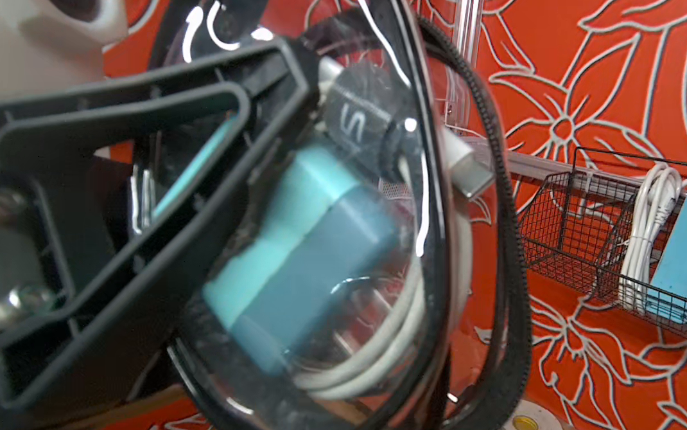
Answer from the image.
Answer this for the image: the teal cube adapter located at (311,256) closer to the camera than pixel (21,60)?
Yes.

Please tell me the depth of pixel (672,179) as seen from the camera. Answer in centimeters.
About 47.6 centimeters.

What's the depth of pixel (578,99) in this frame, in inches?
About 25.0 inches.

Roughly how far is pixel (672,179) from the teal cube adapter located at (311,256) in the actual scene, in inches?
About 22.4 inches.

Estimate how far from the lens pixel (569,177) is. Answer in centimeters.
About 63.3 centimeters.

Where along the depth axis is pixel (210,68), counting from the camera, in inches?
About 4.0 inches.

